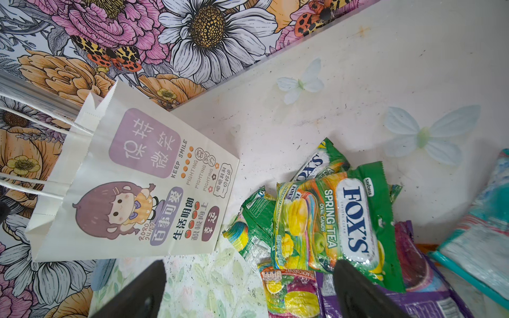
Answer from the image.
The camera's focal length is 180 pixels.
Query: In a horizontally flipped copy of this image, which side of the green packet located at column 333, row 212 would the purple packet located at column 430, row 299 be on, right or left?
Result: left
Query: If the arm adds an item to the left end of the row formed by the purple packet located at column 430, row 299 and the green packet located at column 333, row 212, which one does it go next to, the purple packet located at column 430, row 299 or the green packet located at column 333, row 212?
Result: the green packet
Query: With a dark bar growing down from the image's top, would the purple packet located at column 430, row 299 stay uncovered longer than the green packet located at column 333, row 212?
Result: yes
